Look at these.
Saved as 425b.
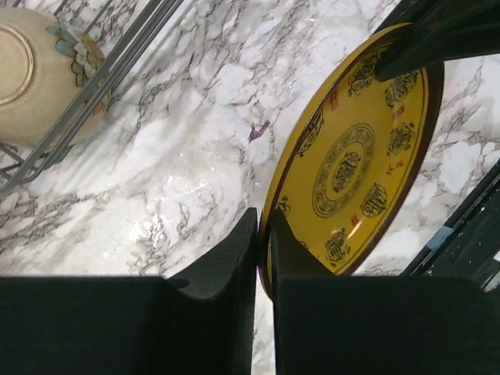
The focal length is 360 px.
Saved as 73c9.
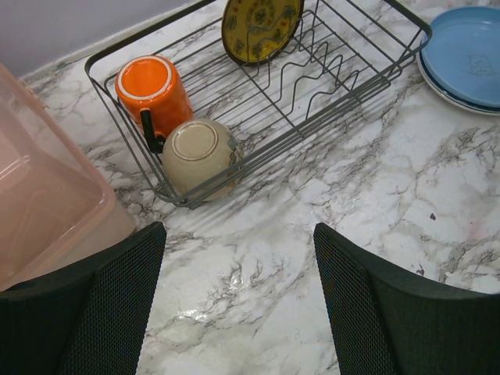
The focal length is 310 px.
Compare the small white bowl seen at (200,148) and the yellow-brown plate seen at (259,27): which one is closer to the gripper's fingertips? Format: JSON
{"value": "small white bowl"}
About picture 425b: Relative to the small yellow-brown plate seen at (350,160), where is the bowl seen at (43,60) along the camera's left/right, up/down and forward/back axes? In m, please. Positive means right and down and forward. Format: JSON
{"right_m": -0.205, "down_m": -0.072, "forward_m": 0.054}
